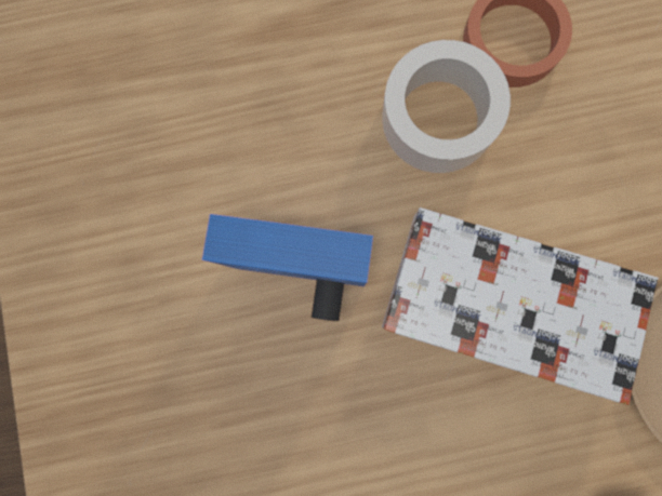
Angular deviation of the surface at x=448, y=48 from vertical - 90 deg
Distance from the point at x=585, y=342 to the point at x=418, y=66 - 278 mm
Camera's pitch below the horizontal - 83 deg
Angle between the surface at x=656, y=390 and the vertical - 88 deg
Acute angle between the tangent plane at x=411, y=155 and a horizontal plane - 89 deg
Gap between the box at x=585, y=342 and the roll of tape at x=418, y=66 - 46 mm
